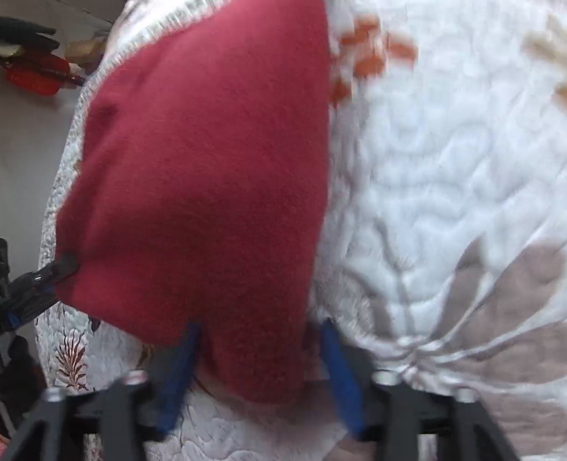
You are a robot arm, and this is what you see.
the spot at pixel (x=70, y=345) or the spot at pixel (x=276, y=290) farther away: the spot at pixel (x=70, y=345)
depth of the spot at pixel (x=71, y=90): 1.463 metres
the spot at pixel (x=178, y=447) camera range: 0.181 metres
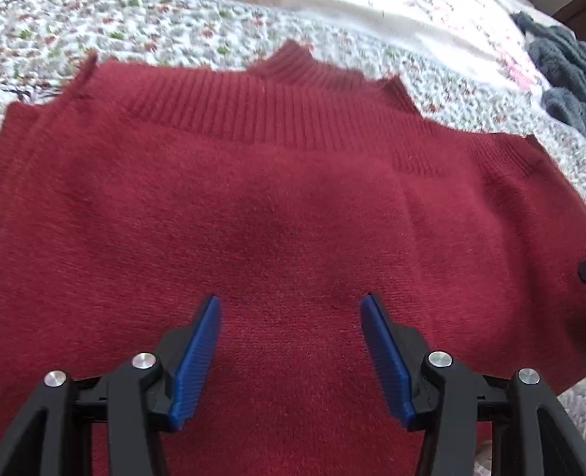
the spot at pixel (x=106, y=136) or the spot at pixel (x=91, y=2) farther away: the spot at pixel (x=91, y=2)
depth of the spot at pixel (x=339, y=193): 0.190 metres
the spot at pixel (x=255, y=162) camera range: 0.183 metres
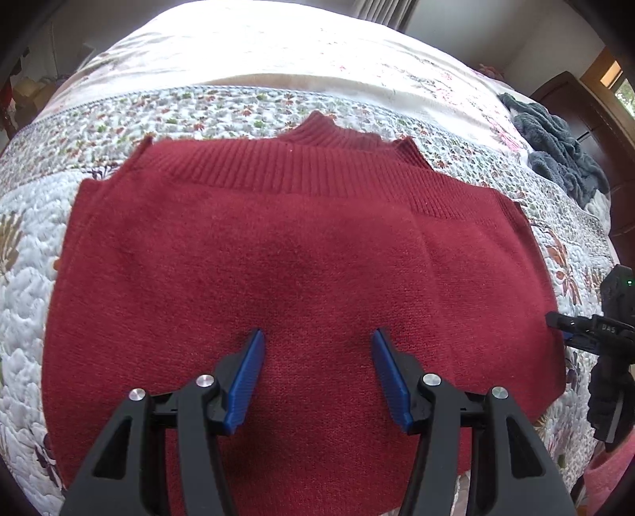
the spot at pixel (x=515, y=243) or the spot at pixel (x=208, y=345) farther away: the spot at pixel (x=515, y=243)
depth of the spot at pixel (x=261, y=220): 0.148 metres
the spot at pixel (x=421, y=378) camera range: 0.074 metres
